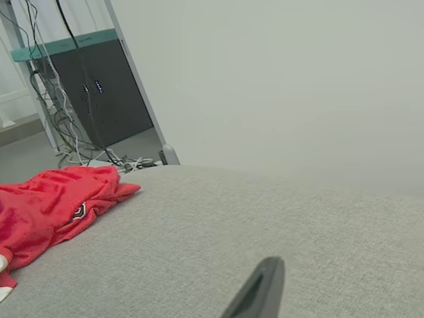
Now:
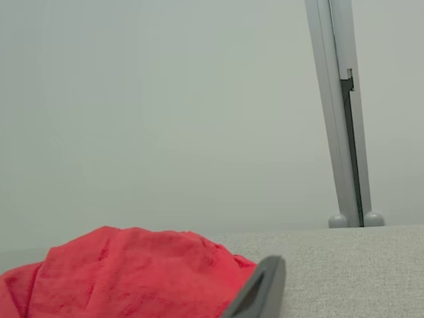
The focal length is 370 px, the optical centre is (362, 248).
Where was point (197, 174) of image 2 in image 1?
[398, 117]
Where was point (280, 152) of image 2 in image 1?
out of view
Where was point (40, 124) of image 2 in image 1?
[254, 40]
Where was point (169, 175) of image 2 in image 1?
[366, 114]
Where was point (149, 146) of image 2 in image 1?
[355, 77]
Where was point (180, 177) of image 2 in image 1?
[378, 118]
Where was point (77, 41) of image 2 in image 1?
out of view
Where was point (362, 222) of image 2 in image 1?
out of view
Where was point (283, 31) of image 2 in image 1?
out of view
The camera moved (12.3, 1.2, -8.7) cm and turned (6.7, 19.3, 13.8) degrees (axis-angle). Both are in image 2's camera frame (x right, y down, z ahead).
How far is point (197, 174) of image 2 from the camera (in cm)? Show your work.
In image 1: (398, 117)
Lens distortion: small
Without the rotation = (398, 117) rotated by (-6.7, -19.3, -13.8) degrees = (246, 170)
Disparity in x = 246 - 197 = 49 px
Pixels from centre = 246 - 362 = -116 px
Depth = (focal length * move right - pixels from centre * move ahead) / disparity = (370 * 12.3 - (-116) * (-8.7)) / 49 = (4551 - 1009.2) / 49 = 3541.8 / 49 = 72.3 cm
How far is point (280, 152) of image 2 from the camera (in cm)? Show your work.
In image 1: out of view, so can't triangulate
Depth by eye ~ 67.9 cm
